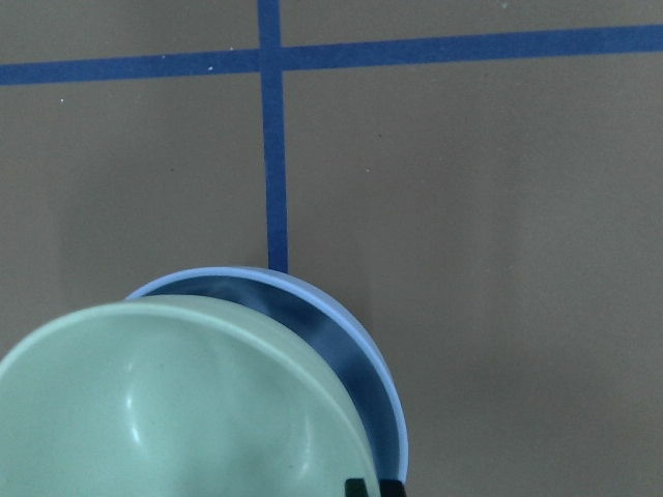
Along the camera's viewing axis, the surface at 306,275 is 23 centimetres out.
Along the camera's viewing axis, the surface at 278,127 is 22 centimetres out.
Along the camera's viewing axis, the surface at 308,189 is 22 centimetres out.
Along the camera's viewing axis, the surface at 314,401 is 19 centimetres out.
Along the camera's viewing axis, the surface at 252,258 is 23 centimetres out.
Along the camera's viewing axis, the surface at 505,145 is 20 centimetres out.
